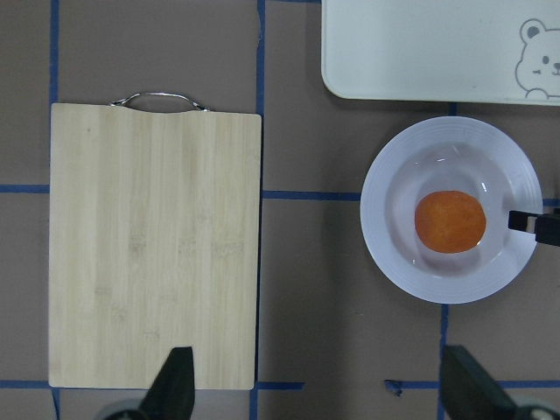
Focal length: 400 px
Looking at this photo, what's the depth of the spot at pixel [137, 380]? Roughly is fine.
It's about 49 cm away.
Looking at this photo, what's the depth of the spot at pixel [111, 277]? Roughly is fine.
It's about 48 cm away.
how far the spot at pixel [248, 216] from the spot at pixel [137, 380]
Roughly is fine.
It comes to 24 cm.
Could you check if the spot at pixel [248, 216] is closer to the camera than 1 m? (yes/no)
yes
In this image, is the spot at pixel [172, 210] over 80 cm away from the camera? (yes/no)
no
